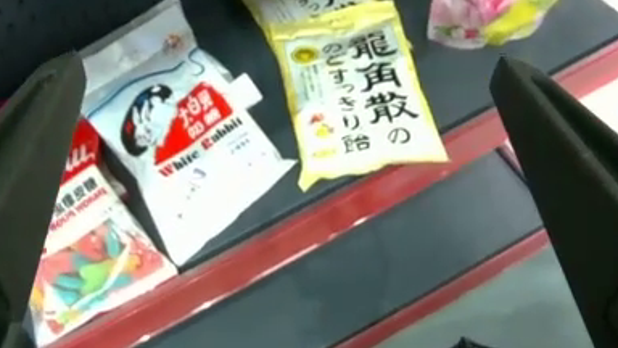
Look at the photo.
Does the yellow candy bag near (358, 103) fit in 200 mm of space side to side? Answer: yes
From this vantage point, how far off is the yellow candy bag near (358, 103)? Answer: 49.9 cm
